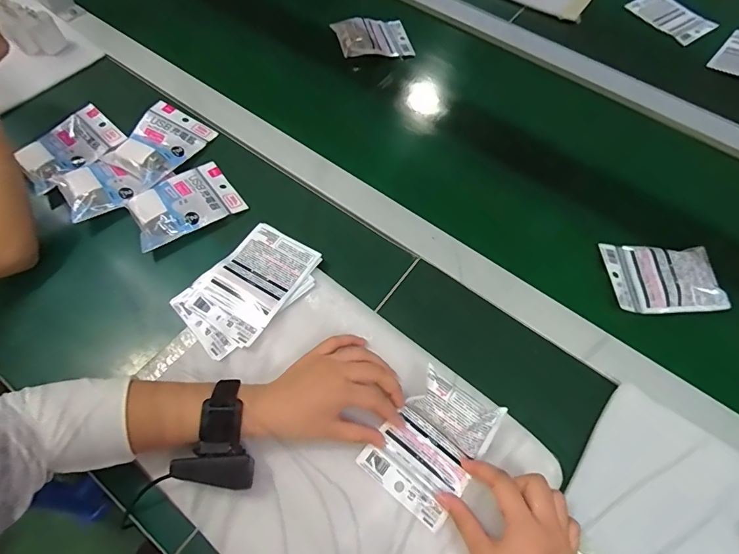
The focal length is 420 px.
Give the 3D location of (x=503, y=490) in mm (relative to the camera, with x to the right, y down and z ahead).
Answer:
(119, 189, 370)

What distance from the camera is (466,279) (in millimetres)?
520

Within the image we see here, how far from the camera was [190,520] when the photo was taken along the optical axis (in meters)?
0.39

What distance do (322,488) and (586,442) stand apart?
10.65 inches

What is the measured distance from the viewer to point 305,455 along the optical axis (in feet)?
1.35

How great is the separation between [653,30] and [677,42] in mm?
48

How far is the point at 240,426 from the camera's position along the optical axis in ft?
1.25

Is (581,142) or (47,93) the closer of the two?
(47,93)

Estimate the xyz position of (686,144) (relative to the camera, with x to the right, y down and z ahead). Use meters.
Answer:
(0.524, -0.219, 0.687)

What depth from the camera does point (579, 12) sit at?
0.76 m

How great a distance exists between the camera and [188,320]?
0.47 meters

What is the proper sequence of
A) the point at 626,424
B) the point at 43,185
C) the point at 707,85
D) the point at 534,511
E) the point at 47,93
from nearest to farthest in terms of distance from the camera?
1. the point at 534,511
2. the point at 626,424
3. the point at 43,185
4. the point at 47,93
5. the point at 707,85

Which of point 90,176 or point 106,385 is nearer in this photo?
point 106,385

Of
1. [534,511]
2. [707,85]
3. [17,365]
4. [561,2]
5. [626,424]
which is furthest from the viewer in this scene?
[561,2]

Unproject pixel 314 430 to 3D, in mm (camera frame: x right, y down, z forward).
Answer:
(-52, 144, 391)

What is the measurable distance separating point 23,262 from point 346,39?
56.3cm

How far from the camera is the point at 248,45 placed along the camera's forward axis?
996 millimetres

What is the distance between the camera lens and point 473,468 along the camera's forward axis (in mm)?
397

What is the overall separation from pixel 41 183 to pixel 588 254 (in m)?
0.72

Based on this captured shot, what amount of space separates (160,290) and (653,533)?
0.59 m

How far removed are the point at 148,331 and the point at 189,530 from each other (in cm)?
24.9

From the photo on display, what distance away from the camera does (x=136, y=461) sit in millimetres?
387

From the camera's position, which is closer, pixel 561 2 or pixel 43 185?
pixel 43 185
